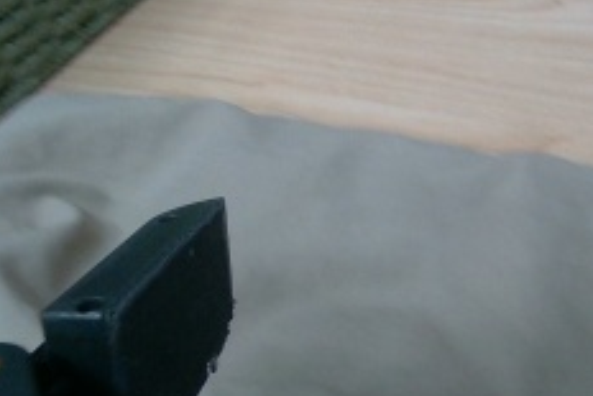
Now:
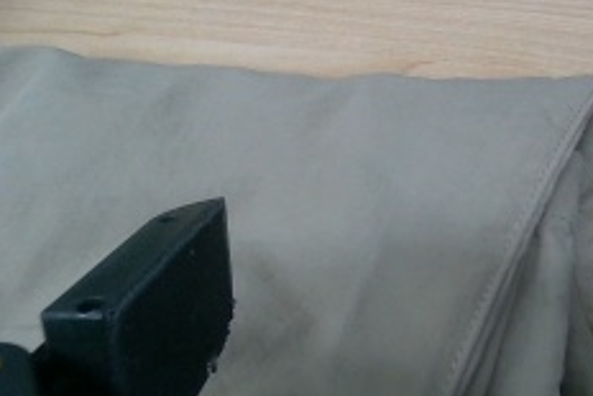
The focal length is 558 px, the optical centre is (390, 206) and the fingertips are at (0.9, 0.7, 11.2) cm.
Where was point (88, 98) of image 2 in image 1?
[260, 154]
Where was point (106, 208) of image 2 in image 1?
[285, 263]
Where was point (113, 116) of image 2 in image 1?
[285, 173]
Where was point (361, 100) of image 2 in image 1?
[522, 178]
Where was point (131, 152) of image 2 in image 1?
[305, 210]
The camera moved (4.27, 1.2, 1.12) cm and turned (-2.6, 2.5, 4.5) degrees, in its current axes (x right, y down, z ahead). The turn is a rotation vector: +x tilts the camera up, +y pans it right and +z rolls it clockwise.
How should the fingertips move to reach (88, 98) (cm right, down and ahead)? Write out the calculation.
Same point in image 1: (260, 154)
Lens distortion: small
With the camera's turn undone = (260, 154) rotated by (2.6, -2.5, -4.5) degrees = (229, 139)
Disparity in x = 229 - 88 = 141 px
Pixels from centre = 229 - 390 = -161 px
Depth = (focal length * move right - pixels from centre * move ahead) / disparity = (558 * 4.27 - (-161) * 1.12) / 141 = (2382.66 - (-180.32)) / 141 = 2562.98 / 141 = 18.2 cm
Right of the camera = (x - centre x) * depth / focal length = (88 - 390) * 18.2 / 558 = -9.9 cm
Down from the camera = (y - centre y) * depth / focal length = (98 - 206) * 18.2 / 558 = -3.5 cm
Offset = (right, down, depth) - fingertips = (-9.9, -3.5, 18.2) - (0.9, 0.7, 11.2) = (-10.8, -4.2, 7.0) cm
Would closing now pinch that exact spot? no
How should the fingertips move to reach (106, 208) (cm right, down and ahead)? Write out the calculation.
Same point in image 1: (285, 263)
Lens distortion: small
With the camera's turn undone = (285, 263) rotated by (2.6, -2.5, -4.5) degrees = (264, 247)
Disparity in x = 264 - 106 = 158 px
Pixels from centre = 264 - 390 = -126 px
Depth = (focal length * move right - pixels from centre * move ahead) / disparity = (558 * 4.27 - (-126) * 1.12) / 158 = (2382.66 - (-141.12)) / 158 = 2523.78 / 158 = 16.0 cm
Right of the camera = (x - centre x) * depth / focal length = (106 - 390) * 16.0 / 558 = -8.1 cm
Down from the camera = (y - centre y) * depth / focal length = (208 - 206) * 16.0 / 558 = 0.1 cm
Offset = (right, down, depth) - fingertips = (-8.1, 0.1, 16.0) - (0.9, 0.7, 11.2) = (-9.0, -0.6, 4.8) cm
Would closing now pinch that exact spot? no
